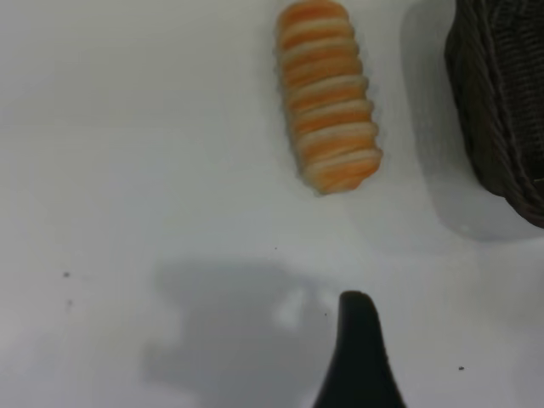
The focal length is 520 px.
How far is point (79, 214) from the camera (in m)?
0.391
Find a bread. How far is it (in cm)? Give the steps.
Position in the image: (327, 94)
Opposite edges: (282, 104), (367, 86)
Size in the image = √((367 − 282)² + (104 − 86)²) = 87 px
Real size ≈ 6.5 cm
Distance from the camera = focal length × real size / size in the image = 520 × 6.5 / 87 = 38.9 cm
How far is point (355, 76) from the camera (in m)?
0.384
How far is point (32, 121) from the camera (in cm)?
40.0
